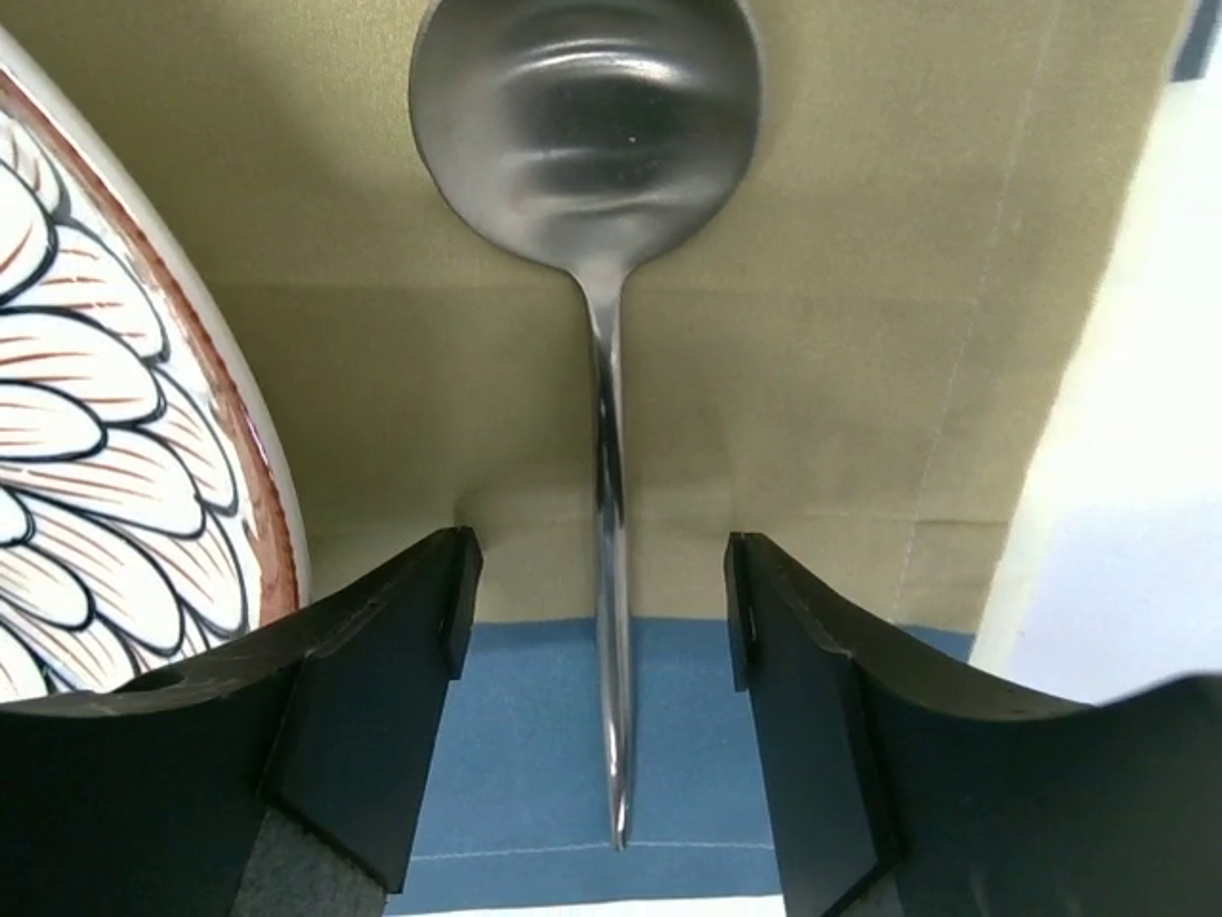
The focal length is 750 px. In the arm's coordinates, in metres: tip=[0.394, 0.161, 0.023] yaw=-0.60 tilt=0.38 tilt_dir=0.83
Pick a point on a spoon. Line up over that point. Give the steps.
Spoon: at (587, 128)
Where the gripper would land: (598, 539)
Gap right in the picture ~ -0.001 m
Gap up in the picture ~ 0.077 m
Picture right, in the arm's axes = (cos(yaw), sin(yaw)) = (cos(-0.60), sin(-0.60)) = (0.825, -0.565)
Picture up, in the arm's axes = (-sin(yaw), cos(yaw)) = (0.565, 0.825)
Move = gap right * picture right + gap up * picture up = -0.001 * (0.825, -0.565) + 0.077 * (0.565, 0.825) = (0.043, 0.064) m
Target = tip + move = (0.394, 0.161) + (0.043, 0.064) = (0.437, 0.225) m
Distance to move = sqrt(0.043**2 + 0.064**2) = 0.077 m
Already lined up (within 0.02 m)? 0.077 >= 0.02, so no
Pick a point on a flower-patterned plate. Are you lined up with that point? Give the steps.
Flower-patterned plate: at (149, 524)
Where the gripper would land: (598, 539)
Gap right in the picture ~ -0.080 m
Gap up in the picture ~ 0.013 m
Picture right, in the arm's axes = (cos(yaw), sin(yaw)) = (cos(-0.60), sin(-0.60)) = (0.825, -0.565)
Picture up, in the arm's axes = (-sin(yaw), cos(yaw)) = (0.565, 0.825)
Move = gap right * picture right + gap up * picture up = -0.080 * (0.825, -0.565) + 0.013 * (0.565, 0.825) = (-0.059, 0.056) m
Target = tip + move = (0.394, 0.161) + (-0.059, 0.056) = (0.335, 0.217) m
Distance to move = sqrt((-0.059)**2 + 0.056**2) = 0.081 m
Lined up (within 0.02 m)? 0.081 >= 0.02, so no
